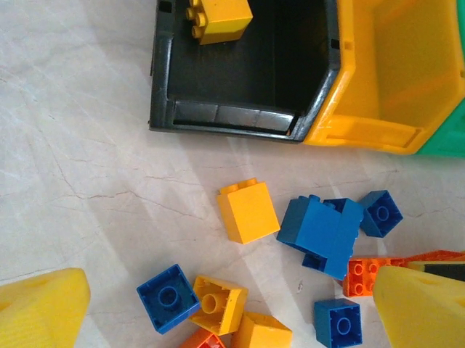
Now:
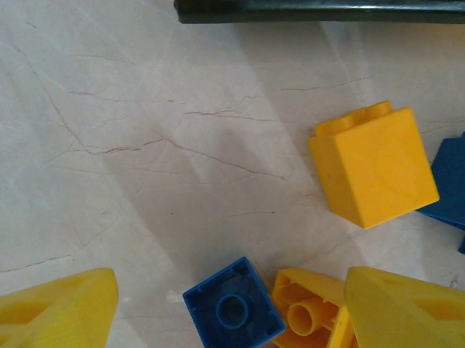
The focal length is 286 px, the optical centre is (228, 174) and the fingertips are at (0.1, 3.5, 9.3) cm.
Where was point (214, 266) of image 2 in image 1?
[157, 272]
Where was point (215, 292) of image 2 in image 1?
[157, 287]
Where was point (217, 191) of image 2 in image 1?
[161, 225]
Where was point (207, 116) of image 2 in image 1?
[157, 179]
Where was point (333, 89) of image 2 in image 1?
[231, 169]
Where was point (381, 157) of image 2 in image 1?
[251, 206]
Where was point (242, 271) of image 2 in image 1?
[175, 273]
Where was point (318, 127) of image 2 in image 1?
[221, 189]
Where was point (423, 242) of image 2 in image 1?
[283, 260]
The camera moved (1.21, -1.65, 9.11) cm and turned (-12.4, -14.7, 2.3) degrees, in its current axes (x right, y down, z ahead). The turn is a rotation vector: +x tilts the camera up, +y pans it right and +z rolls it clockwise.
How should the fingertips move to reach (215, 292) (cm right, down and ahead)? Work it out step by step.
In image 1: (157, 287)
Lens distortion: small
Without the rotation = (157, 287) rotated by (12.4, 14.7, -2.3) degrees = (237, 219)
Disparity in y = 219 - 292 = -73 px
Pixels from centre = 219 - 174 = 45 px
Depth = (focal length * move down - pixels from centre * move ahead) / disparity = (286 * (-1.65) - 45 * 9.11) / (-73) = (-471.9 - 409.95) / (-73) = -881.85 / (-73) = 12.1 cm
Right of the camera = (x - centre x) * depth / focal length = (215 - 228) * 12.1 / 286 = -0.5 cm
Down from the camera = (y - centre y) * depth / focal length = (292 - 174) * 12.1 / 286 = 5.0 cm
Offset = (right, down, depth) - fingertips = (-0.5, 5.0, 12.1) - (0.1, 3.5, 9.3) = (-0.6, 1.5, 2.8) cm
Between the fingers? no
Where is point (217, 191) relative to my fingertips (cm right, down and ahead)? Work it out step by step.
In image 1: (161, 225)
Lens distortion: small
Without the rotation = (161, 225) rotated by (12.4, 14.7, -2.3) degrees = (237, 163)
Disparity in y = 163 - 191 = -28 px
Pixels from centre = 163 - 174 = -11 px
Depth = (focal length * move down - pixels from centre * move ahead) / disparity = (286 * (-1.65) - (-11) * 9.11) / (-28) = (-471.9 - (-100.21)) / (-28) = -371.69 / (-28) = 13.3 cm
Right of the camera = (x - centre x) * depth / focal length = (217 - 228) * 13.3 / 286 = -0.5 cm
Down from the camera = (y - centre y) * depth / focal length = (191 - 174) * 13.3 / 286 = 0.8 cm
Offset = (right, down, depth) - fingertips = (-0.5, 0.8, 13.3) - (0.1, 3.5, 9.3) = (-0.6, -2.7, 4.0) cm
Between the fingers? no
